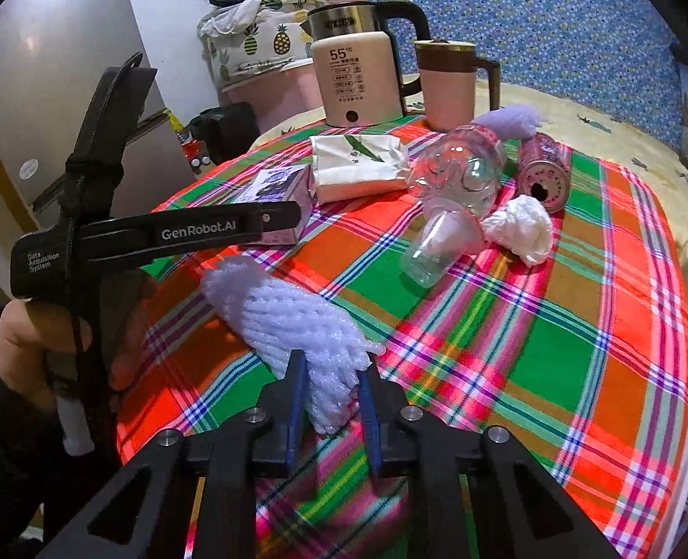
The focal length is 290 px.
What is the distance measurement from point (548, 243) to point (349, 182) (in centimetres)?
15.0

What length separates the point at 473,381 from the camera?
119mm

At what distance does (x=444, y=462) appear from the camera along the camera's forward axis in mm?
58

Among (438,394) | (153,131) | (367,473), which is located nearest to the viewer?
(367,473)

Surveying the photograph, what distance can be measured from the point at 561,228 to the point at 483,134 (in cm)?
9.6

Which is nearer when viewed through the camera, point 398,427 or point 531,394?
point 398,427

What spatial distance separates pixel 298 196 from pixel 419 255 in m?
0.104

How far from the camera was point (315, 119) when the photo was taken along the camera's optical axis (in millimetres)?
741

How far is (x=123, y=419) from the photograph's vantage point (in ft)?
0.401

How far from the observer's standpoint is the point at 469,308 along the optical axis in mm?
148

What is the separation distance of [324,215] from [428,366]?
150 millimetres

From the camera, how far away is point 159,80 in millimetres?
888

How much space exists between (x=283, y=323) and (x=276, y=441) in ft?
0.216

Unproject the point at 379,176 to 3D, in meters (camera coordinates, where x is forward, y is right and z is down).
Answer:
(0.220, 0.029, -0.082)

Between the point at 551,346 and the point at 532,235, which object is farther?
the point at 532,235

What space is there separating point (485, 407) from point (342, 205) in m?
0.189

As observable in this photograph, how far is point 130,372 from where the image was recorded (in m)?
0.123

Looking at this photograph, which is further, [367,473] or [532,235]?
[532,235]

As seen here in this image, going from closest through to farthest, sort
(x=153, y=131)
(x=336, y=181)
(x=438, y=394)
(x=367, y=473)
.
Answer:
(x=367, y=473), (x=438, y=394), (x=336, y=181), (x=153, y=131)

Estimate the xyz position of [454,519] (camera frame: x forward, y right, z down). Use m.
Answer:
(0.041, 0.024, 0.048)

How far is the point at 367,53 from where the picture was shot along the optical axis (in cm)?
33.0

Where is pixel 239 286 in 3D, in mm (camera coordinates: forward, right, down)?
(148, -56, 3)

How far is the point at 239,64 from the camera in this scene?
875 mm
